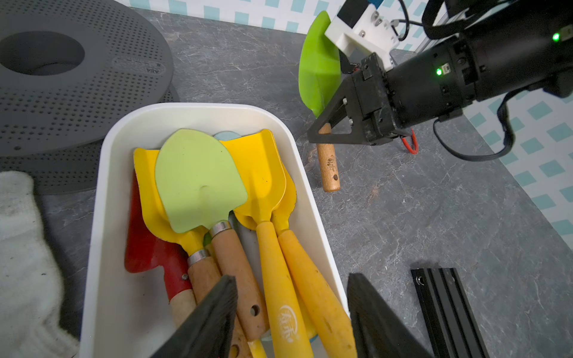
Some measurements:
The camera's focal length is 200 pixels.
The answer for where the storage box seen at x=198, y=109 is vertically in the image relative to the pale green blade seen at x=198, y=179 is up.
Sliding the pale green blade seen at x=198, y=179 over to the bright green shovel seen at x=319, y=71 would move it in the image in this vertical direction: up.
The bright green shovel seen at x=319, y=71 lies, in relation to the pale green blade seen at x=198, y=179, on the right side of it in the image.
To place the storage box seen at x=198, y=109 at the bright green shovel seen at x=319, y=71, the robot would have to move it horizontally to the right in the image.
